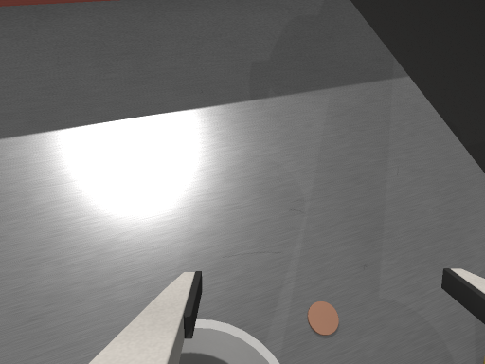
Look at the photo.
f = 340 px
Prompt: Please report the distance between the lens and the coin located at (x=323, y=317).
Response: 212 mm

Prompt: Please report the distance between the lens and the surface at (x=57, y=87).
Response: 273 mm

Prompt: Please report the distance between the lens and the surface at (x=421, y=337).
Response: 218 mm

Prompt: Please report the distance between the lens and the surface at (x=405, y=199).
Response: 272 mm

Prompt: Please report the distance between the lens and the surface at (x=467, y=155).
Response: 307 mm

Prompt: Please report the distance between the lens and the surface at (x=437, y=319).
Response: 226 mm

Prompt: Depth estimate for the surface at (x=248, y=304), please.
Response: 212 mm

Prompt: camera to the surface at (x=405, y=138) distance pls
Response: 306 mm

